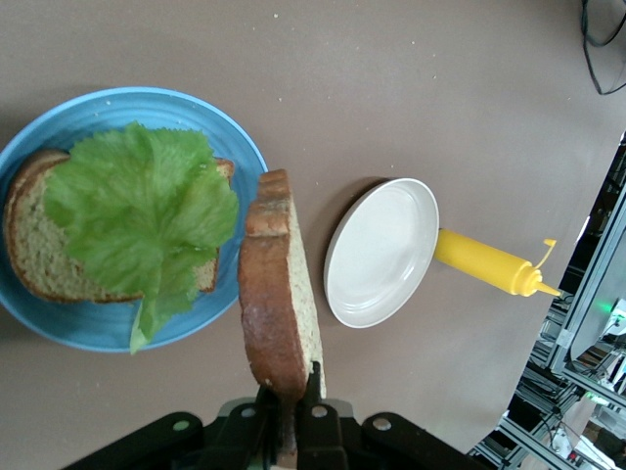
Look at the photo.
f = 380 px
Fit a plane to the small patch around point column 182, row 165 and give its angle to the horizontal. Roughly 7 degrees
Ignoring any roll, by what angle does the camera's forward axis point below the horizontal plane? Roughly 45 degrees
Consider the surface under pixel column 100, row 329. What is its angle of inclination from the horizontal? Roughly 33 degrees
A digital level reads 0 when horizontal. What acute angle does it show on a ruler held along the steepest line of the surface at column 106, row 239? Roughly 29 degrees
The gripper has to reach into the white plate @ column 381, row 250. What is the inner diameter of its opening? Roughly 191 millimetres
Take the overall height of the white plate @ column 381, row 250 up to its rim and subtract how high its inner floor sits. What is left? Roughly 20 millimetres
